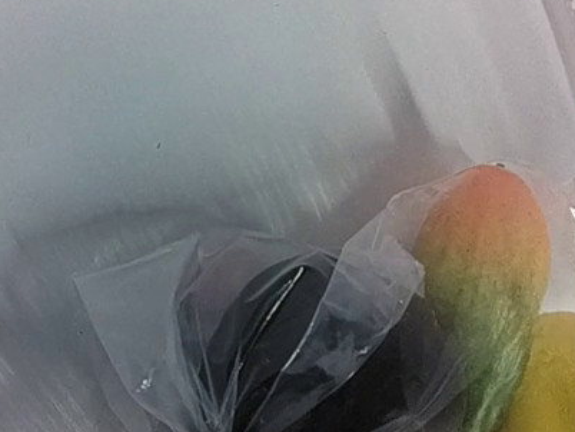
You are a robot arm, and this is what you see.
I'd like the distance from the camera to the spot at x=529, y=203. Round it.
7 inches
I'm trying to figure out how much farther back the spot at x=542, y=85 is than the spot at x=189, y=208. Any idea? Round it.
5 inches
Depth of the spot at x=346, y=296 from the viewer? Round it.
5 inches
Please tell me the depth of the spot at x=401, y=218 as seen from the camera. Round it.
7 inches
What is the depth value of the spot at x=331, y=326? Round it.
5 inches
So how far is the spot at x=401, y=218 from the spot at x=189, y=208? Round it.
3 inches
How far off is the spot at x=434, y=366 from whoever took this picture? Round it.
6 inches
